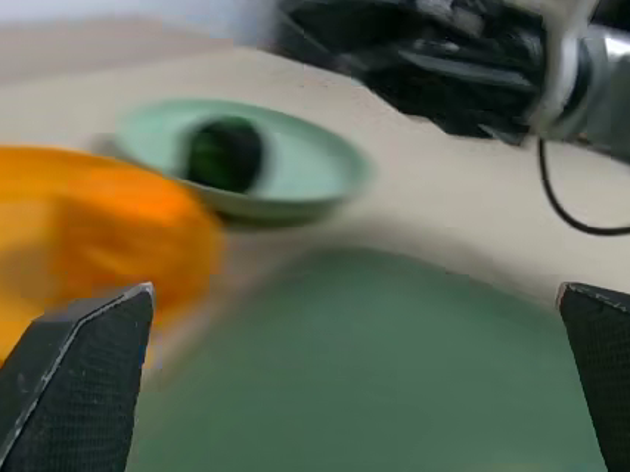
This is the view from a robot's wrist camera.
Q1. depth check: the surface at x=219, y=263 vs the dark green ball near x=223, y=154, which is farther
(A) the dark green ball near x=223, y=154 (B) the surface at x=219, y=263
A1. (A) the dark green ball near x=223, y=154

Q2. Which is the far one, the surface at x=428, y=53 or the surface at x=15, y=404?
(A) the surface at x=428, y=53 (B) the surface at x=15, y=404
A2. (A) the surface at x=428, y=53

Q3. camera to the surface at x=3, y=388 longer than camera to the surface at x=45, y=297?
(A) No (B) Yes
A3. (A) No

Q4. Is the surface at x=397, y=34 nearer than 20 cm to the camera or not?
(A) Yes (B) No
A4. (B) No

